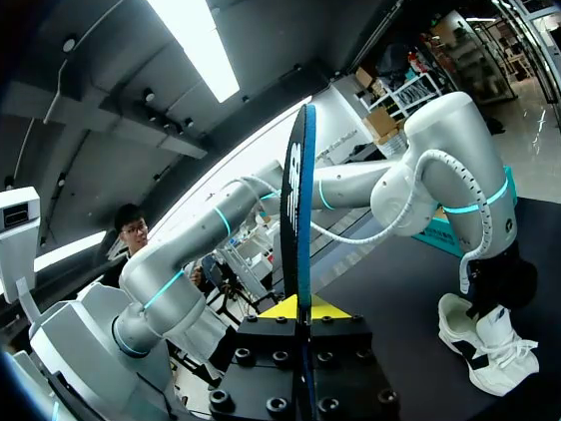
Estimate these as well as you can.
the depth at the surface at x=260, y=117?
453.0 cm
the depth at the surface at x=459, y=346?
21.8 cm
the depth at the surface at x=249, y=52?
280.0 cm
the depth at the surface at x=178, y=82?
235.3 cm
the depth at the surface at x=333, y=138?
446.3 cm
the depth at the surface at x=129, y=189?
390.6 cm
